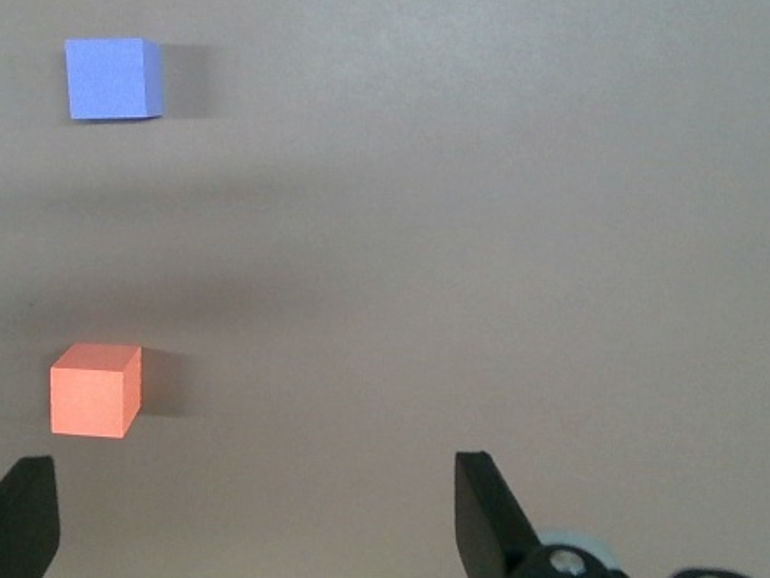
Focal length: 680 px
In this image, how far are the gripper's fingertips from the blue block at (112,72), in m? 0.411 meters
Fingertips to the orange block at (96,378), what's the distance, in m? 0.436 meters
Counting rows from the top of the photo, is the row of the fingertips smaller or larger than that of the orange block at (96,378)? larger
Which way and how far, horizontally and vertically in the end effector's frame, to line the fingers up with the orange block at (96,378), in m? 0.156 meters to the left, 0.118 meters down
